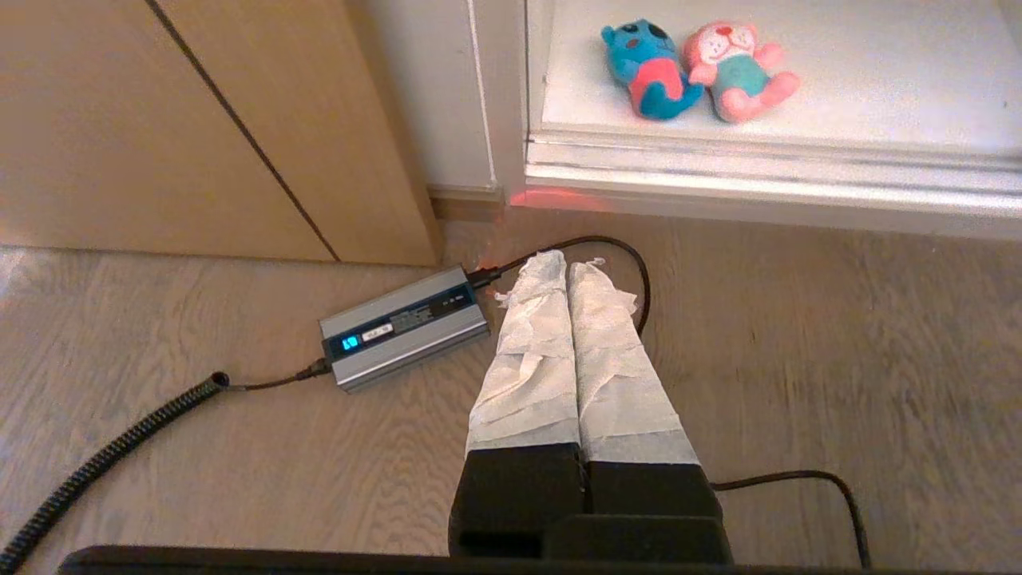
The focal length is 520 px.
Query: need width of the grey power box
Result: I'd say 10.7 centimetres.
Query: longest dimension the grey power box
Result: I'd guess 21.8 centimetres.
